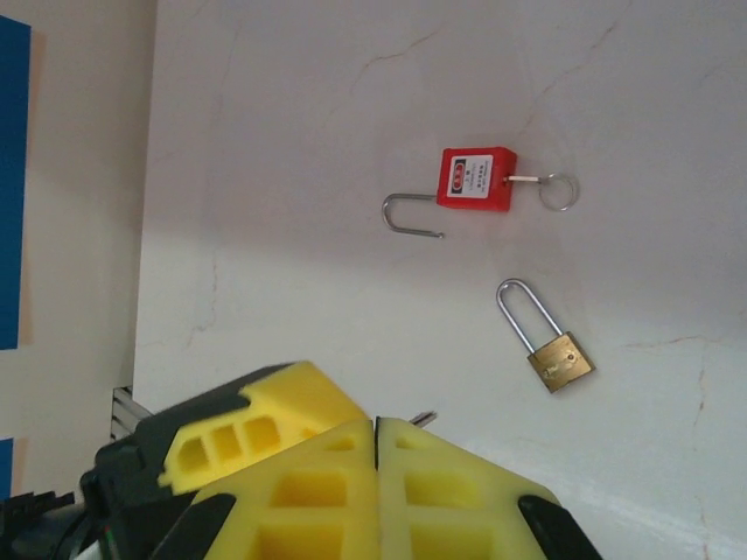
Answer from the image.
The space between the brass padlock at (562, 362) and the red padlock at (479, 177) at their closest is 4.3 centimeters.
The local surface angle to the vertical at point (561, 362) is 85 degrees.
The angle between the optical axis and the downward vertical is 40 degrees.
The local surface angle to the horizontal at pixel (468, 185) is 2 degrees.
